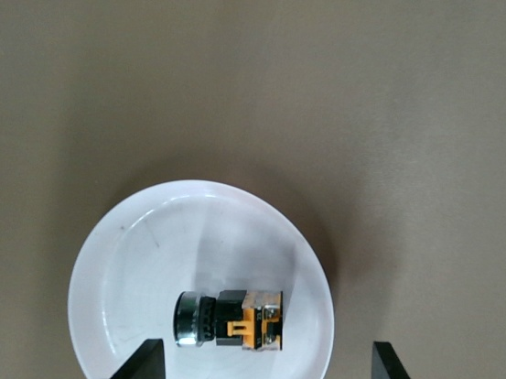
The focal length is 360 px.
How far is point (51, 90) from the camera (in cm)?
25.6
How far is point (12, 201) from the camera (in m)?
0.27
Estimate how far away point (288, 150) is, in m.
0.24
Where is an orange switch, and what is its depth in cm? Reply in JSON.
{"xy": [233, 320], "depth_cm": 21.4}
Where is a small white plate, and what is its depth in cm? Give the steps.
Position in the image: (119, 265)
Edges: (68, 309), (332, 309)
Size in pixels = 332 − 68 = 264 px
Real size ≈ 18.4 cm
Depth = focal length × real size / size in pixels = 360 × 18.4 / 264 = 25.1 cm
